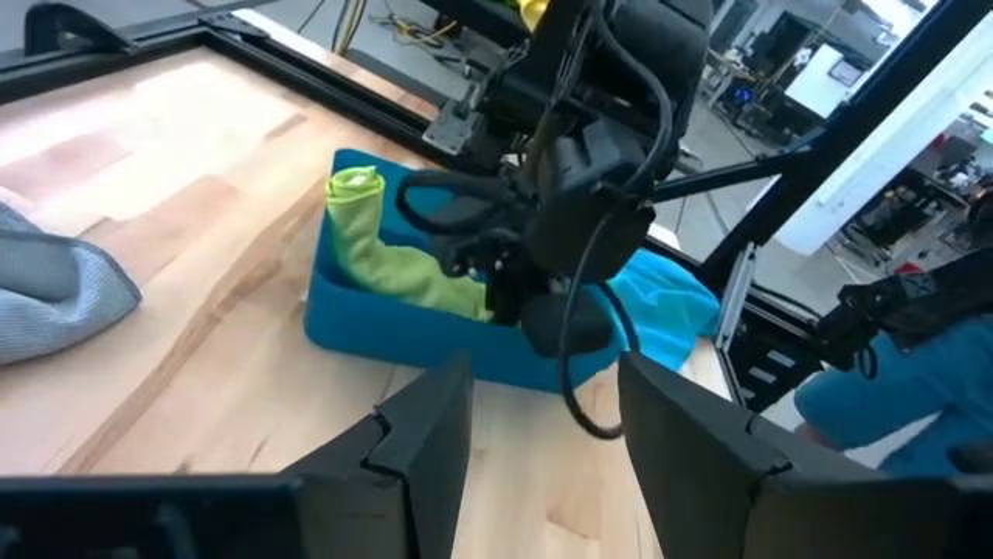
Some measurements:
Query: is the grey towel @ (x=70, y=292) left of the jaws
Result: Yes.
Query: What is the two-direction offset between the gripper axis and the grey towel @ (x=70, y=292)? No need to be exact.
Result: 25 cm to the left / 4 cm down.
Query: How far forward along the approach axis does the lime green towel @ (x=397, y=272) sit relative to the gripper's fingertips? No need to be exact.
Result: 25 cm.
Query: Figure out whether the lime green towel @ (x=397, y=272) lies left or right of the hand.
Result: Left.
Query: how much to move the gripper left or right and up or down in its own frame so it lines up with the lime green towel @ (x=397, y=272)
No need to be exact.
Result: 8 cm to the left / 6 cm down.
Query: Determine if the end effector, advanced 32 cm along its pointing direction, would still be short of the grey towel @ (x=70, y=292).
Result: No.
